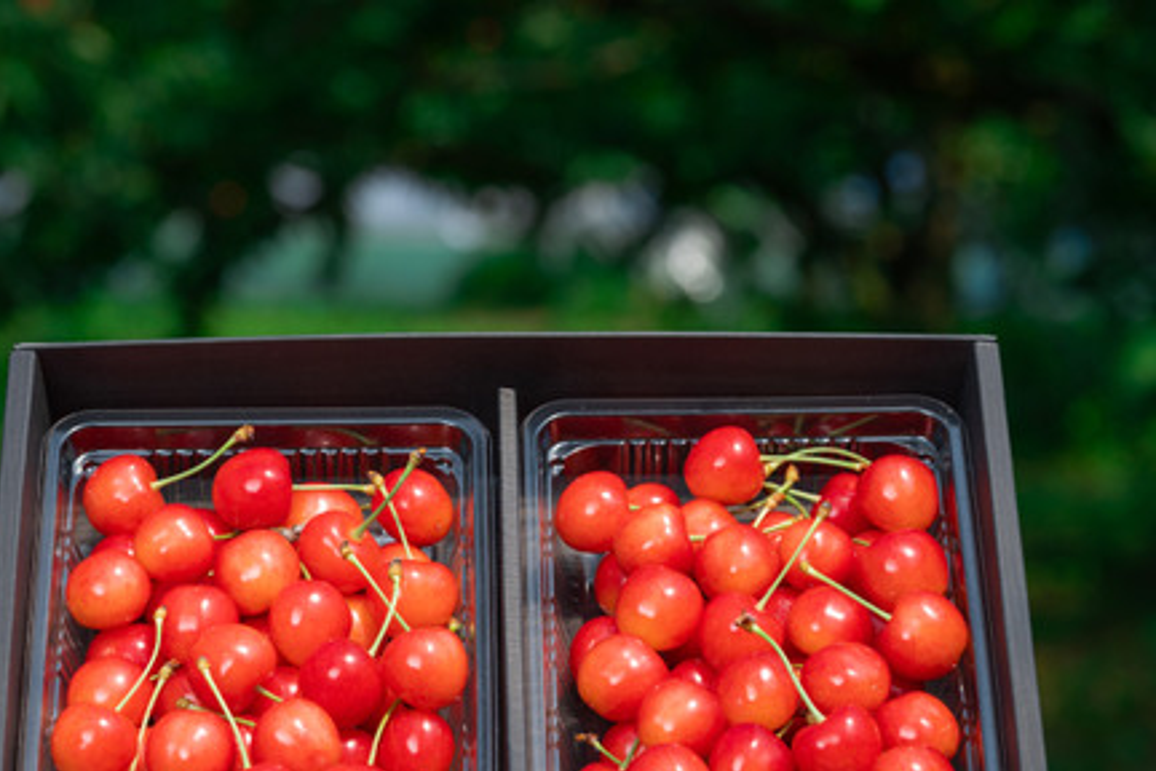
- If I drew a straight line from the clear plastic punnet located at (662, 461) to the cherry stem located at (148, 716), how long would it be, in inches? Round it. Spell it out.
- Six inches.
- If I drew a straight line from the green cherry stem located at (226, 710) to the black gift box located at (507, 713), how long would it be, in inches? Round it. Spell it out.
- Three inches.
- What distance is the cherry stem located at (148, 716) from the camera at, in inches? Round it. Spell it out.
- Twenty inches.
